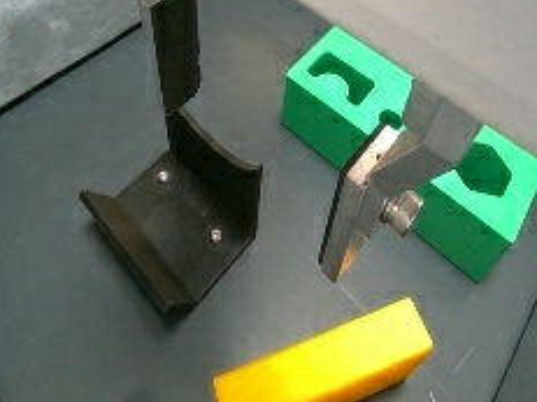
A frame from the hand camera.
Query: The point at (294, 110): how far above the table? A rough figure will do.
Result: 1 inch
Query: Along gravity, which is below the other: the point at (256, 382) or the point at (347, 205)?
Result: The point at (256, 382)
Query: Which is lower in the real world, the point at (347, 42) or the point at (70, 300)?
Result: The point at (70, 300)
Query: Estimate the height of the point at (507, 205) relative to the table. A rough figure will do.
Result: 2 inches
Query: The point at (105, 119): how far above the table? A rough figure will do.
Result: 0 inches
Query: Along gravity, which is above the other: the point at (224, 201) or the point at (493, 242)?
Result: The point at (493, 242)
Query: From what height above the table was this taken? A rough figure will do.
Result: 11 inches
